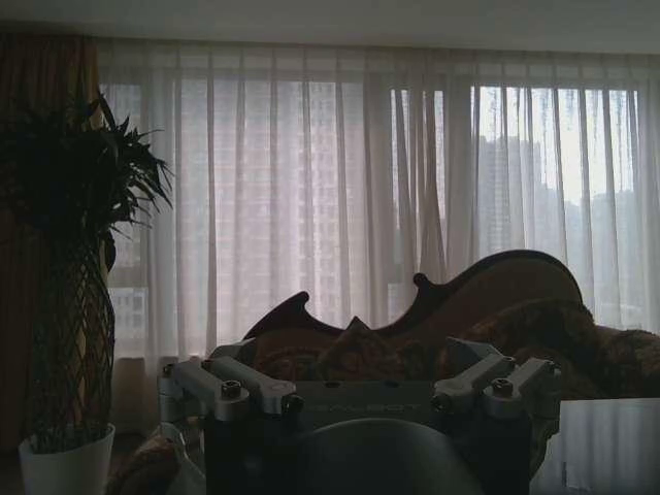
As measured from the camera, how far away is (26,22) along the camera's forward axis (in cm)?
210.7

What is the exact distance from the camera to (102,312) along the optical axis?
1.648m

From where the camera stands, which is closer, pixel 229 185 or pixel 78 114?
pixel 78 114

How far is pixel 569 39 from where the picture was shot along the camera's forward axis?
2.309 metres

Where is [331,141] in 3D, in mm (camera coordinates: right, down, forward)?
(4, -669, 2489)

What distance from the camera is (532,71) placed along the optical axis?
8.592ft

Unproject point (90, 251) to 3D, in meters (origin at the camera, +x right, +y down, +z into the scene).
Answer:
(-0.988, 0.002, 1.652)

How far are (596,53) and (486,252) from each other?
140.3 centimetres

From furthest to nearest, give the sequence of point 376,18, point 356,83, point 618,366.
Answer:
point 356,83, point 376,18, point 618,366

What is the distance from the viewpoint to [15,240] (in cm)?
215.0

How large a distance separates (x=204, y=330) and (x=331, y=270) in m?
0.832

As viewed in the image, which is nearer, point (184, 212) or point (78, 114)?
point (78, 114)

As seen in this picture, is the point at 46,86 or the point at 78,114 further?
the point at 46,86

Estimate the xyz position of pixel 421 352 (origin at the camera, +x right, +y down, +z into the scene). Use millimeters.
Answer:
(380, 427, 1699)

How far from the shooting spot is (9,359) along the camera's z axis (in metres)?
2.114

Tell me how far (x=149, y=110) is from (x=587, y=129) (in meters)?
2.768

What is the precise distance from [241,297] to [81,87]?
1.476 metres

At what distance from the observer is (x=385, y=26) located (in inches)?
85.08

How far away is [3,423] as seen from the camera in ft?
6.865

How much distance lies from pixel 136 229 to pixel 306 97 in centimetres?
129.3

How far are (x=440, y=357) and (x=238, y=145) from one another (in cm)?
166.7

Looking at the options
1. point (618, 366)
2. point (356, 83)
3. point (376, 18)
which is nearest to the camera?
point (618, 366)

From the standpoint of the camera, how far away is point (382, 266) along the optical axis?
2486mm
